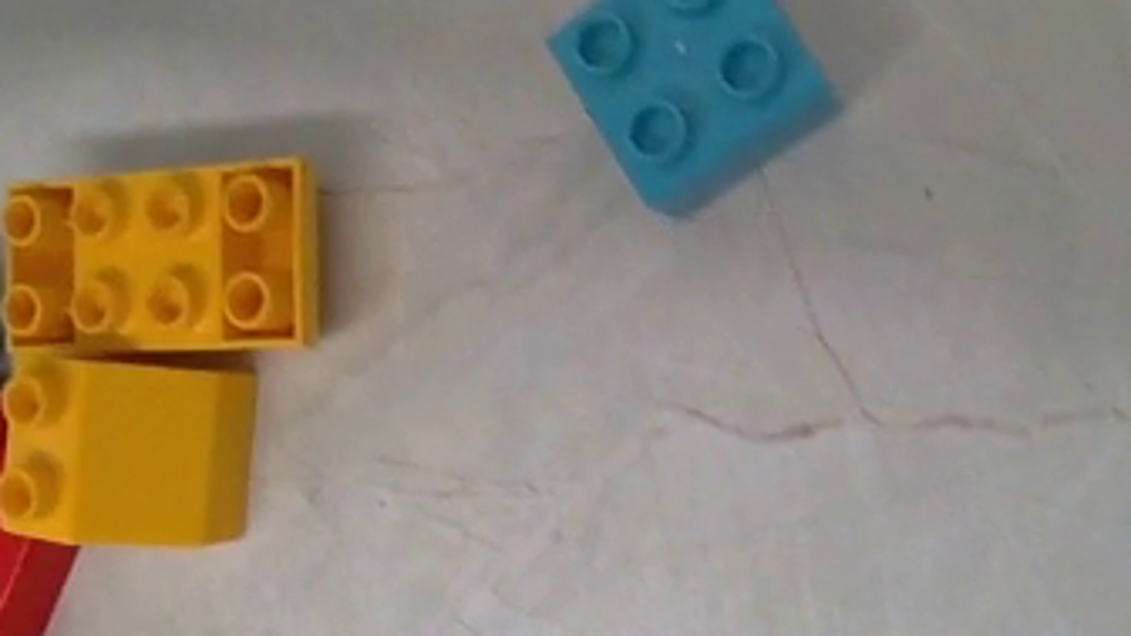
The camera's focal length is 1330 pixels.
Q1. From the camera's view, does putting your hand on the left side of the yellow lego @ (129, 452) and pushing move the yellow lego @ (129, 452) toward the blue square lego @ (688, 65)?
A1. yes

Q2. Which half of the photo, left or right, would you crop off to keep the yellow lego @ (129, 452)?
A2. right

